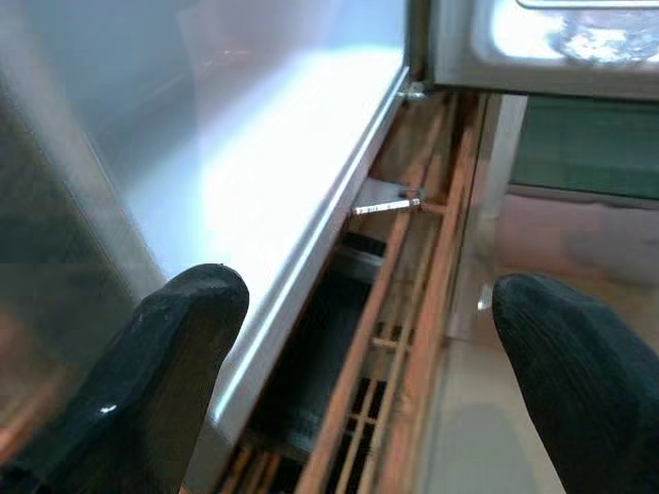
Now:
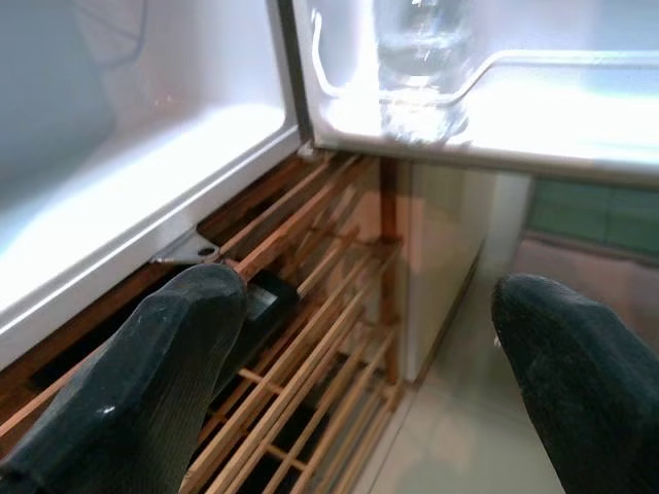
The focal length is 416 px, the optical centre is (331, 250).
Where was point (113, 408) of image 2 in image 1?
on the gripper
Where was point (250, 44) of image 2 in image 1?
out of view
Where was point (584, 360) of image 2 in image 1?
on the gripper
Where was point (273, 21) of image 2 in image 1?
out of view
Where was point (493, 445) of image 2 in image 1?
hidden
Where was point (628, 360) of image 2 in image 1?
on the gripper
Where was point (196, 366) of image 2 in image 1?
on the gripper
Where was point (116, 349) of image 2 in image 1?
on the gripper
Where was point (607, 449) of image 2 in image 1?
on the gripper
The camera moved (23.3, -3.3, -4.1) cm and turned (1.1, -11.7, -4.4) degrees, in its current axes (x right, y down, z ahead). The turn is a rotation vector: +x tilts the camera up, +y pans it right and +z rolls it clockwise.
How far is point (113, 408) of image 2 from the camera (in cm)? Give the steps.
Same point in image 1: it moves with the camera, so can't triangulate
Estimated depth ≈ 5.6 cm
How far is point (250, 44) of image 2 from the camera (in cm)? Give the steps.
Same point in image 1: out of view, so can't triangulate
Estimated depth ≈ 40.2 cm
